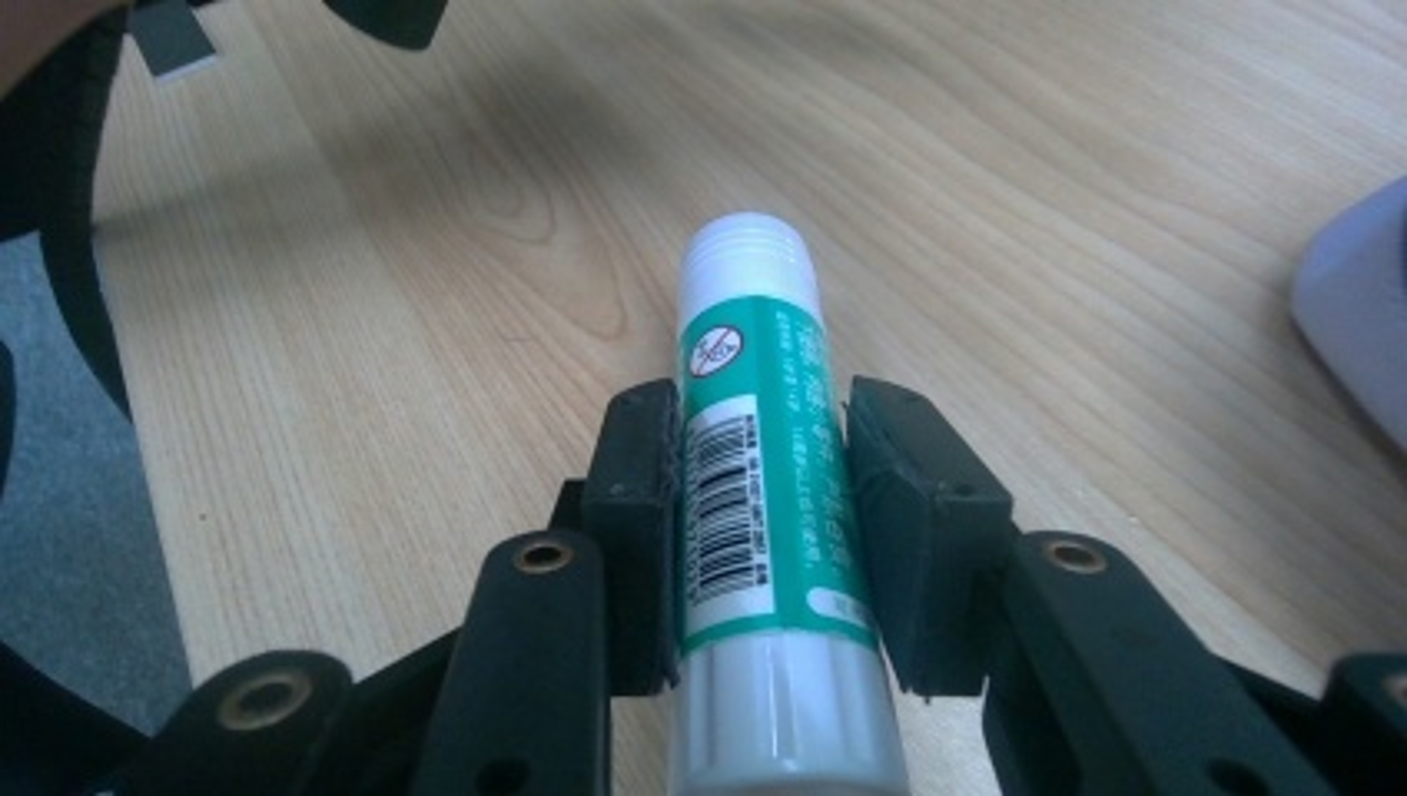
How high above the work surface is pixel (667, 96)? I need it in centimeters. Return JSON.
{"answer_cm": 0.0}
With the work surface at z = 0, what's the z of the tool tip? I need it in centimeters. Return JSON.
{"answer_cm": 2.5}
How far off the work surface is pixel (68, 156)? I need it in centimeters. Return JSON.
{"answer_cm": 2.5}
